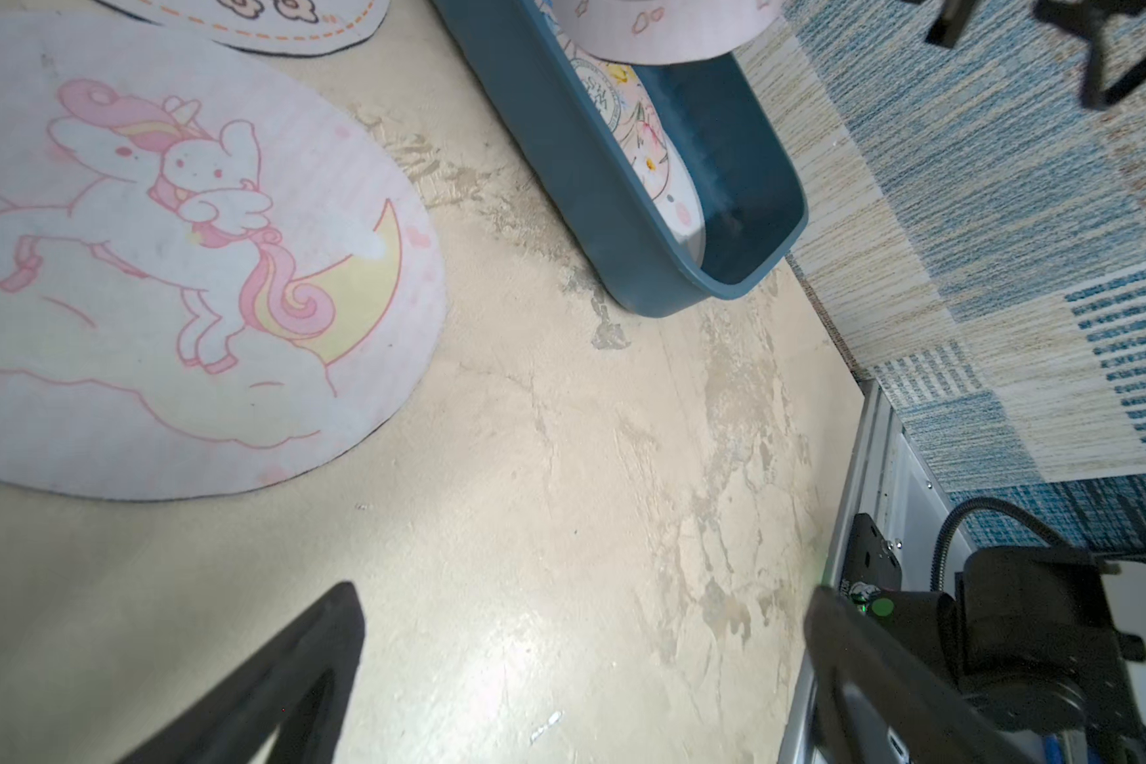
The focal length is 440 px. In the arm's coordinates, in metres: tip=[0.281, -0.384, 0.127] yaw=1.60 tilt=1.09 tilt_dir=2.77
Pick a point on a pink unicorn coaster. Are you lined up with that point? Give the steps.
Pink unicorn coaster: pixel (215, 273)
Spot straight below the gripper: (434, 610)
Offset right in the picture ≈ -0.100 m
Offset up in the picture ≈ 0.103 m
Picture right, in the arm's axes = (cos(yaw), sin(yaw)) = (cos(1.60), sin(1.60)) = (-0.029, 1.000)
Picture up, in the arm's axes = (-sin(yaw), cos(yaw)) = (-1.000, -0.029)
Move = offset right * picture right + offset up * picture up = -0.100 * (-0.029, 1.000) + 0.103 * (-1.000, -0.029) = (-0.100, -0.103) m
Goal = tip + move = (0.281, -0.384) + (-0.100, -0.103) = (0.181, -0.487) m
Length of the move = sqrt((-0.100)^2 + (-0.103)^2) = 0.144 m
Lined up (within 0.02 m)? 0.144 >= 0.02, so no
